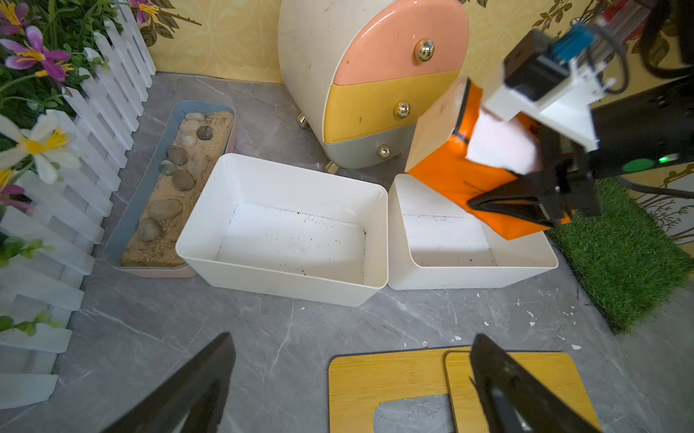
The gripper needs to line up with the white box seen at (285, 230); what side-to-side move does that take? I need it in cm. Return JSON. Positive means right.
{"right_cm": -9.4}
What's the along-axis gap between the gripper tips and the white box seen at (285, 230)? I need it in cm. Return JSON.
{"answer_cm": 24.8}
